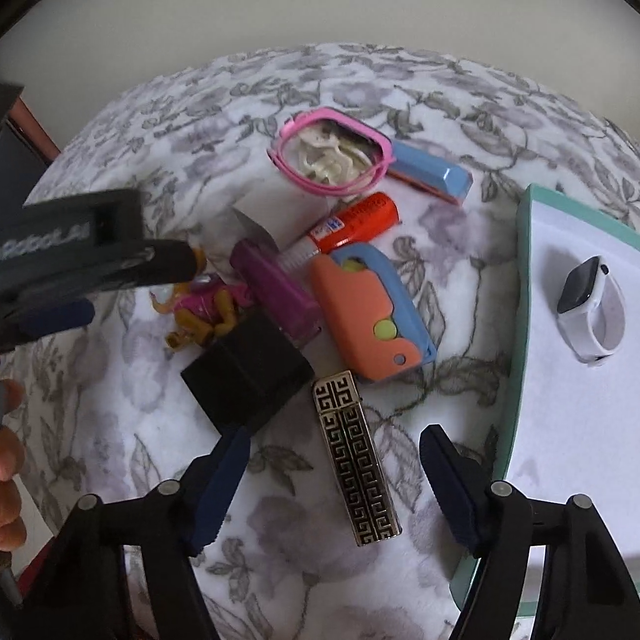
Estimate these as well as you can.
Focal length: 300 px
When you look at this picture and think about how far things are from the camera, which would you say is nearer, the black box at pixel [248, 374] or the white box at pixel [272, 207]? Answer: The black box.
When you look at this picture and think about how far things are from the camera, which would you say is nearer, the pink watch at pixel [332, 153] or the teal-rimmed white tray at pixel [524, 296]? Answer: The teal-rimmed white tray.
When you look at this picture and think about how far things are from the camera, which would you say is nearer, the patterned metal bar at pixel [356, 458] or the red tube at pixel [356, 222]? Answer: The patterned metal bar.
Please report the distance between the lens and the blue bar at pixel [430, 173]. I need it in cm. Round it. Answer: About 14 cm.
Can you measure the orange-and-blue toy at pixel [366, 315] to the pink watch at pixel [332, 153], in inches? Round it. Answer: About 4 in.
